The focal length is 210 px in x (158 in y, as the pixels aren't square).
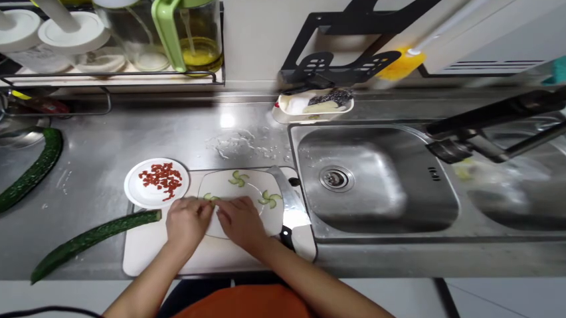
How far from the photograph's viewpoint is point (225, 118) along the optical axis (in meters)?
0.555

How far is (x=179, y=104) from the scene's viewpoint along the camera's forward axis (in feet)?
1.728

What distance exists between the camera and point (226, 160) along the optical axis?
1.718ft

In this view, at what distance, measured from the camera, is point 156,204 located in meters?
0.436

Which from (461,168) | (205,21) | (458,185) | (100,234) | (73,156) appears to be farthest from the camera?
(461,168)

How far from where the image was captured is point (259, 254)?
1.306ft

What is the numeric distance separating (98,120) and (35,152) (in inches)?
7.80

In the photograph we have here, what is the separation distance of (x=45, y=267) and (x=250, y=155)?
51.6cm

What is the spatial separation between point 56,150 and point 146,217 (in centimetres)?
33.1

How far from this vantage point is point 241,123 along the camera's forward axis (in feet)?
1.828

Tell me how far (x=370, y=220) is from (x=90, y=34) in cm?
86.8

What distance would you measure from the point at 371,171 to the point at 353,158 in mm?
75

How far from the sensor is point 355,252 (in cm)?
55.7

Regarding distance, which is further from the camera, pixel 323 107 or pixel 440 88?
pixel 440 88

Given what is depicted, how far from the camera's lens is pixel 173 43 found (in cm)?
16.6

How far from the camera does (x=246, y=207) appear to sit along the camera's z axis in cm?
43.6

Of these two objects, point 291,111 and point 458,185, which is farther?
point 458,185

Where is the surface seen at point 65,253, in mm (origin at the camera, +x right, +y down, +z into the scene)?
(-420, 253, 357)

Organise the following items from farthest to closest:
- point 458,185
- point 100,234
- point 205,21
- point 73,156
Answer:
point 458,185 → point 73,156 → point 100,234 → point 205,21

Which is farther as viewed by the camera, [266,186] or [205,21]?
[266,186]

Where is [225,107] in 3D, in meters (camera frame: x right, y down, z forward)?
(-0.155, -0.192, 0.558)

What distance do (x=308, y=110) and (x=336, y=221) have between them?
17.82 inches

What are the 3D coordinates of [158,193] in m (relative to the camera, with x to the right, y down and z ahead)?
(-0.277, 0.109, 0.443)
